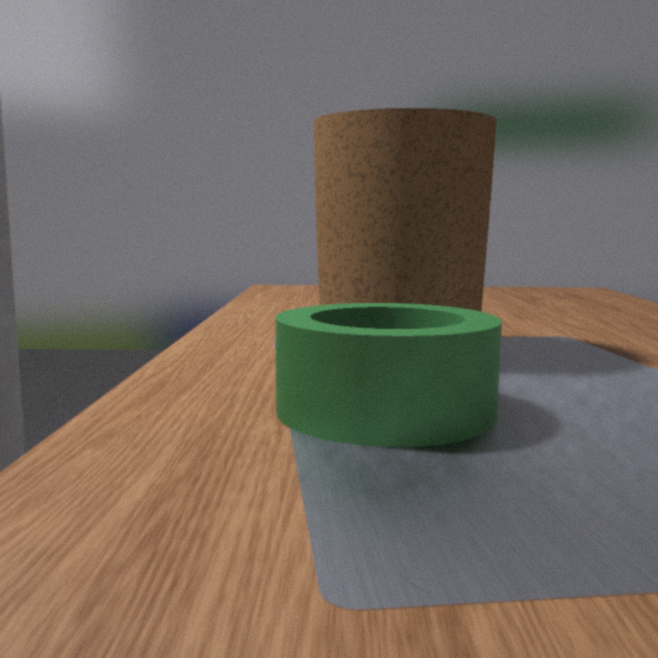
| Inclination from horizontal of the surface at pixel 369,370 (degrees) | 90 degrees |
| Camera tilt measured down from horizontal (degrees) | 9 degrees |
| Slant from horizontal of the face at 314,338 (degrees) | 90 degrees |
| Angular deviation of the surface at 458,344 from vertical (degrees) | 0 degrees |
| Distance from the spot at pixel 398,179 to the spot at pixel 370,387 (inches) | 6.7 inches |
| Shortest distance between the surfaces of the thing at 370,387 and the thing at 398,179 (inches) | 1.4 inches |
